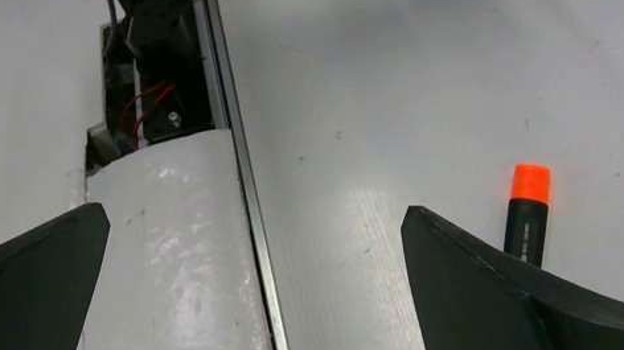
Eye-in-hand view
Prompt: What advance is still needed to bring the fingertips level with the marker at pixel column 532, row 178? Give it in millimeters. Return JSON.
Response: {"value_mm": 156}

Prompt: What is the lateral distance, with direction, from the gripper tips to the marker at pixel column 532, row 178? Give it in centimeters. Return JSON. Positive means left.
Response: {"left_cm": -20.3}

